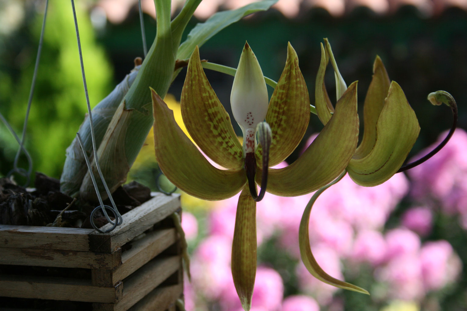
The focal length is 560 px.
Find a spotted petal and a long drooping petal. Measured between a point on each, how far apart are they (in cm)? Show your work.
Spotted petal: pixel (287, 111), depth: about 24.8 cm
Long drooping petal: pixel (244, 248), depth: about 26.0 cm
Gap in the image plane: about 6.5 cm
Depth gap = 26.0 - 24.8 = 1.2 cm
Total distance = sqrt(gap in the image plane^2 + depth gap^2) = sqrt(6.5^2 + 1.2^2) = 6.6 cm
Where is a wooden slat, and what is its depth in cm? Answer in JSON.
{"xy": [135, 223], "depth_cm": 28.6}
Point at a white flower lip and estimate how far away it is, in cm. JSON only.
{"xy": [249, 92], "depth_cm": 24.2}
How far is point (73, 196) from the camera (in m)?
0.327
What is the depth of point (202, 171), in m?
0.239
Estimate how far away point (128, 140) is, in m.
0.303
